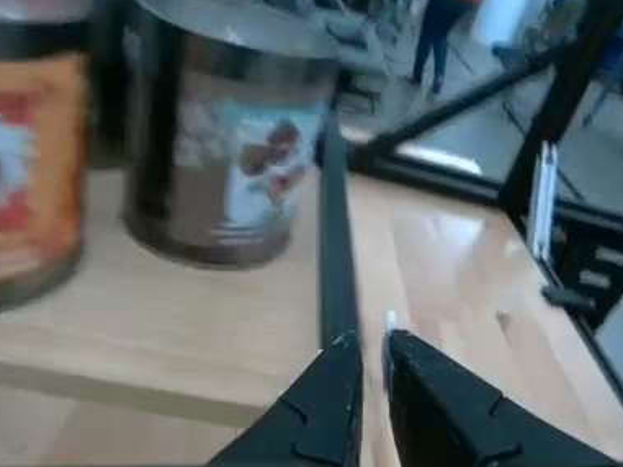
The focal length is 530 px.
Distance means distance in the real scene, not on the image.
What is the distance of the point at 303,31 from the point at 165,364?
0.140 meters

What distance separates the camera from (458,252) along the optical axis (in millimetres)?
603

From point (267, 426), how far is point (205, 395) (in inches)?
3.89

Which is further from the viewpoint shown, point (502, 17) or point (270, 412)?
point (502, 17)

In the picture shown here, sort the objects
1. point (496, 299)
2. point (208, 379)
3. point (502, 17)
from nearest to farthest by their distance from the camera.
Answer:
point (208, 379), point (496, 299), point (502, 17)

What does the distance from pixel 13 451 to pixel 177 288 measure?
0.538 ft

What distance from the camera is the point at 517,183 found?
73.2cm

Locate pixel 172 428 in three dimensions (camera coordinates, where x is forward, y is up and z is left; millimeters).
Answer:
(312, -117, 83)

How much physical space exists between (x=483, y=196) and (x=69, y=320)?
0.657 meters

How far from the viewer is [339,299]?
0.521ft

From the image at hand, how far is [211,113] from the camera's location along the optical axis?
0.595 feet

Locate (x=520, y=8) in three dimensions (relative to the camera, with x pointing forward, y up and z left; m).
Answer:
(4.429, 1.865, -1.738)

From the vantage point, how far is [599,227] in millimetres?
759

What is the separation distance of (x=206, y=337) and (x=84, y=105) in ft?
0.275

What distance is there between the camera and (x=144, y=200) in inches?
8.14

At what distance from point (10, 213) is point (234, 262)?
8.4cm

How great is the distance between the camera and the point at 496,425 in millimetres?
65

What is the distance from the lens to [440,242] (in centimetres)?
61.0

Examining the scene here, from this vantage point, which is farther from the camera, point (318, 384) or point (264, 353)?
point (264, 353)

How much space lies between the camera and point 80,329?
168 millimetres

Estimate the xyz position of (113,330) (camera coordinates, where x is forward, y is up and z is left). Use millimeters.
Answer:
(171, -32, 64)

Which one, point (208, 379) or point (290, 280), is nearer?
point (208, 379)

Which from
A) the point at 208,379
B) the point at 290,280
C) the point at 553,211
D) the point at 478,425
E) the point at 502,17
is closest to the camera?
the point at 478,425
